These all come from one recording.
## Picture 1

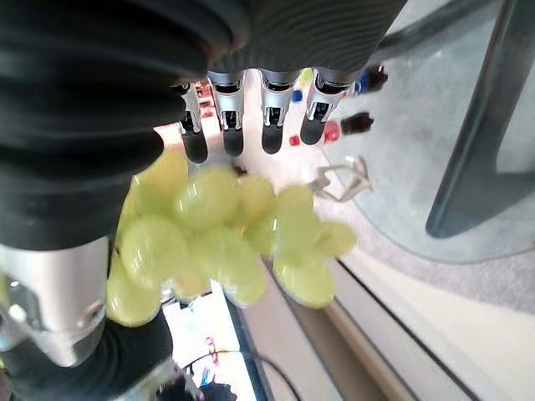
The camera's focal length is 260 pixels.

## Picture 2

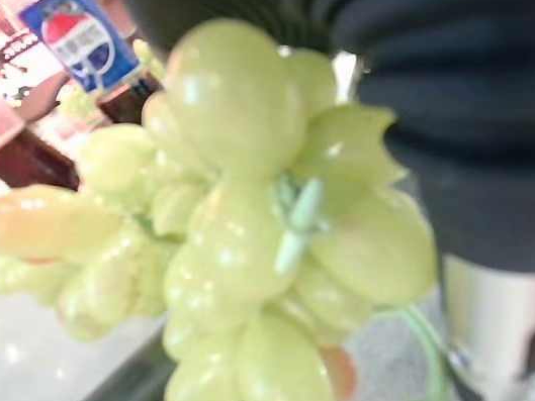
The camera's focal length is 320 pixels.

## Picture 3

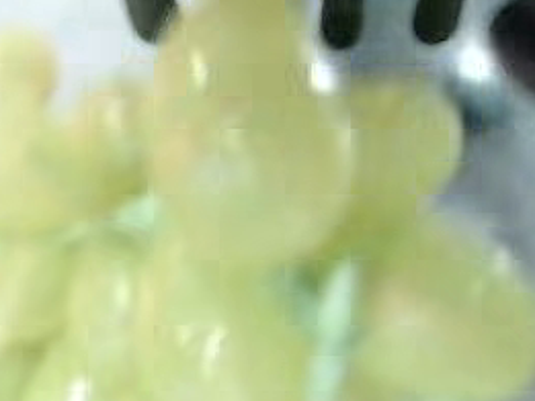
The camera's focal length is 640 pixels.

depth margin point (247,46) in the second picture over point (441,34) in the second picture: 1.2 inches
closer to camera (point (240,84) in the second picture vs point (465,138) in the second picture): Point (465,138) in the second picture
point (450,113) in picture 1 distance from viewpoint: 20.5 inches
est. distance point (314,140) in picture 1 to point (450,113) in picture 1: 19.6 inches
